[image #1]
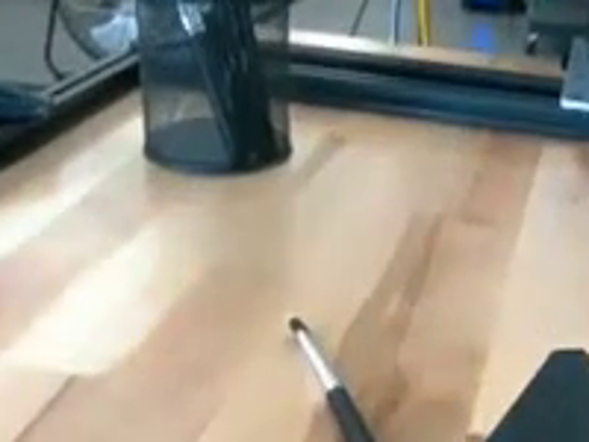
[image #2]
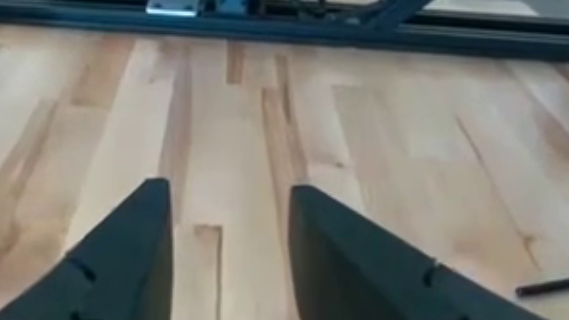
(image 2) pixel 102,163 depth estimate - 15.5 inches.
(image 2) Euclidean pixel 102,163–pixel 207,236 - 3.8 inches.
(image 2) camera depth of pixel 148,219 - 3.5 inches.
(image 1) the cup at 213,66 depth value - 20.7 inches.
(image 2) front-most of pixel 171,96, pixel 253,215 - Pixel 253,215.
